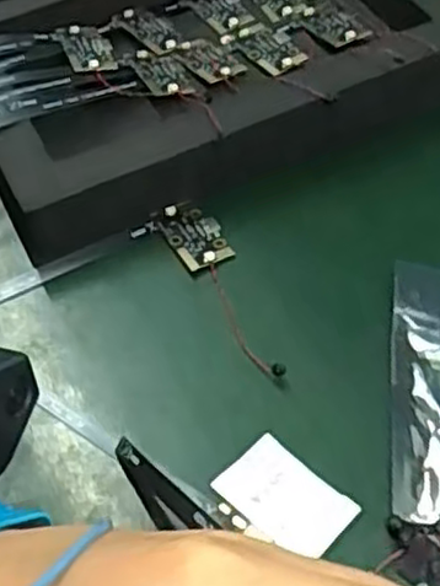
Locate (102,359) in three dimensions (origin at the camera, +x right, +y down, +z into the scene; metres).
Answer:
(-0.046, 0.025, 0.315)

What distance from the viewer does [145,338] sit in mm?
321

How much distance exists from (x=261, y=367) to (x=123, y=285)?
6.8 centimetres

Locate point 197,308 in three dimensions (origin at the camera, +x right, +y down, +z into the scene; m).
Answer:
(-0.010, 0.006, 0.328)

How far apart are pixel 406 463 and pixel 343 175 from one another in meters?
0.140

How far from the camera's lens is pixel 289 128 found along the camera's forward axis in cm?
35.4

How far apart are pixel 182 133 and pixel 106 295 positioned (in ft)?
0.241

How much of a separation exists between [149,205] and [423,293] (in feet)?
0.378

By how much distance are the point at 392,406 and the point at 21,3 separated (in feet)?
0.863

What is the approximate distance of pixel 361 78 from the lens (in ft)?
1.191

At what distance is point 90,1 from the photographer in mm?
403

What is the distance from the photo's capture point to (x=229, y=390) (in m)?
0.305

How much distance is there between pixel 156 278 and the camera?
337 mm

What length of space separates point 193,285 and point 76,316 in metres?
0.049

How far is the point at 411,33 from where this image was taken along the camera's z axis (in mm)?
378

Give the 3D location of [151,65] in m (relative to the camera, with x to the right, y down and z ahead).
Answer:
(-0.033, -0.109, 0.390)

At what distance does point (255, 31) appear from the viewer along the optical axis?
41.0 cm

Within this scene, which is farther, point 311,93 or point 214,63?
point 214,63

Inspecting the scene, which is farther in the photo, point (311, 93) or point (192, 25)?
point (192, 25)

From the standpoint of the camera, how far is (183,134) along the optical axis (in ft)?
1.103
